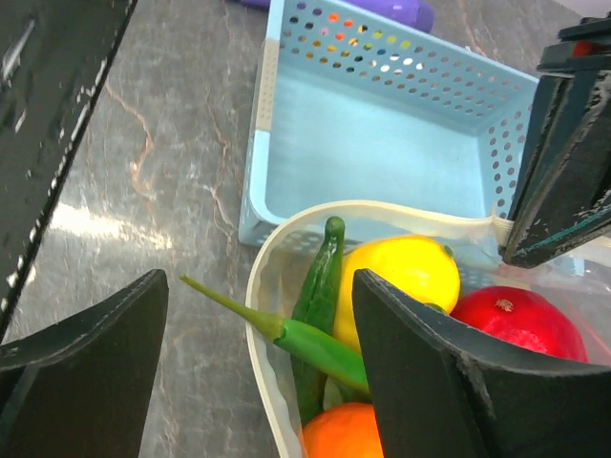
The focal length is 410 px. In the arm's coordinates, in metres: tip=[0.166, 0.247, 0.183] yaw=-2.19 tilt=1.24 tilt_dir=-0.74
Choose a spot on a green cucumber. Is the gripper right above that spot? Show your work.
Green cucumber: at (315, 307)
Where the gripper would land: (179, 326)
Offset right in the image ≈ 0.052 m
Offset up in the image ≈ 0.000 m
Image right, in the arm's axes = (cos(yaw), sin(yaw)) = (cos(-2.19), sin(-2.19)) = (-0.580, -0.814)
Image up, in the arm's axes = (-sin(yaw), cos(yaw)) = (0.814, -0.580)
Move = offset right × image right + offset up × image up = 0.052 × (-0.580, -0.814) + 0.000 × (0.814, -0.580) = (-0.030, -0.042) m
New position = tip + move = (0.166, 0.247) + (-0.030, -0.042) = (0.136, 0.205) m
Distance to move = √((-0.030)² + (-0.042)²) = 0.052 m
Lined up (within 0.02 m)? 0.052 ≥ 0.02, so no
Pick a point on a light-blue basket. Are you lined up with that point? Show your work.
Light-blue basket: at (391, 114)
Where the gripper would land: (179, 326)
Offset right in the image ≈ 0.208 m
Offset up in the image ≈ 0.229 m
Image right, in the arm's axes = (cos(yaw), sin(yaw)) = (cos(-2.19), sin(-2.19)) = (-0.580, -0.814)
Image up, in the arm's axes = (-sin(yaw), cos(yaw)) = (0.814, -0.580)
Move = offset right × image right + offset up × image up = 0.208 × (-0.580, -0.814) + 0.229 × (0.814, -0.580) = (0.066, -0.302) m
New position = tip + move = (0.166, 0.247) + (0.066, -0.302) = (0.232, -0.055) m
Distance to move = √(0.066² + (-0.302)²) = 0.309 m
Lined up (within 0.02 m)? 0.309 ≥ 0.02, so no
